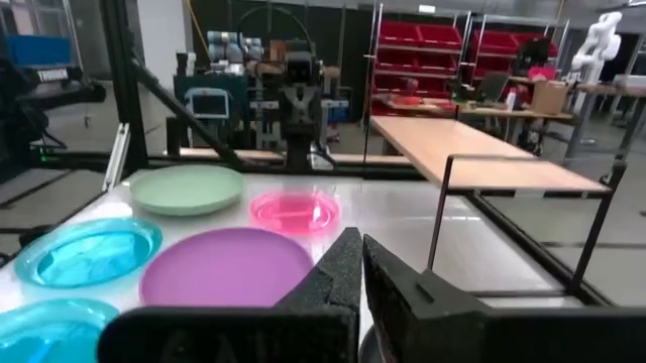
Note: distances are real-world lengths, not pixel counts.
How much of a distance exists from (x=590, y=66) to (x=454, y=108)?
1.13 meters

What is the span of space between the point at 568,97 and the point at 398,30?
1845 mm

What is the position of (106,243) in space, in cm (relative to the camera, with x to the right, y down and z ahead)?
(-29.7, 8.2, 44.5)

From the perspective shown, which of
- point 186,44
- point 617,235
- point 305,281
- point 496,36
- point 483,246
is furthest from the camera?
point 496,36

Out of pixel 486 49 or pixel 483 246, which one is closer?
pixel 483 246

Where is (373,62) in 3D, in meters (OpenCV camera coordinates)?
(0.578, -1.397, 3.745)

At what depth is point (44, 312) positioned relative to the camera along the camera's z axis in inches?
12.61

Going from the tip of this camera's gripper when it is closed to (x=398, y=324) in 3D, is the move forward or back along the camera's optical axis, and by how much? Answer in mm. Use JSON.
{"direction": "back", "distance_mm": 42}

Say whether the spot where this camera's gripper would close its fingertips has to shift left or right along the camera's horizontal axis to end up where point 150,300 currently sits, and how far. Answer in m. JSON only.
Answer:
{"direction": "left", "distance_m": 0.188}

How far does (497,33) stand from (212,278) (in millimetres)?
4453

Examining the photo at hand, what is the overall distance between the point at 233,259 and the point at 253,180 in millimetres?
287

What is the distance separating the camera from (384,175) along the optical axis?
29.44 inches

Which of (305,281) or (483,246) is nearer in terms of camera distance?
(305,281)

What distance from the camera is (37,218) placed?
2110mm

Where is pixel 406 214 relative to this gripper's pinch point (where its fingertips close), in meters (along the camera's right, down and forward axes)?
(0.139, 0.036, 0.485)

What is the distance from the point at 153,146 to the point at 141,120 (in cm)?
9.7

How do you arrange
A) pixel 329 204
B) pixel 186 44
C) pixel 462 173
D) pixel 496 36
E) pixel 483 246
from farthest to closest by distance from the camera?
pixel 496 36 → pixel 186 44 → pixel 329 204 → pixel 483 246 → pixel 462 173

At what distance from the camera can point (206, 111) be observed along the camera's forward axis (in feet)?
8.41

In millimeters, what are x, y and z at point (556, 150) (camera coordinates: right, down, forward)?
(2537, -362, 3533)

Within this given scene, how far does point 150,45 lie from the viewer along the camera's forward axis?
3.02 m

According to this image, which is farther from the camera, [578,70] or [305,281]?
[578,70]

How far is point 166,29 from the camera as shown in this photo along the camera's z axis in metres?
3.05

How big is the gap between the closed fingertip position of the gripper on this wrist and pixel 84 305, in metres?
0.35

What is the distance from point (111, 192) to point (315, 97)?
415mm

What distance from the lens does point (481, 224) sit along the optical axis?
1.888 feet

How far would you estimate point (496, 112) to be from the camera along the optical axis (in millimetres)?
2863

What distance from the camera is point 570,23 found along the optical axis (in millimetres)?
3938
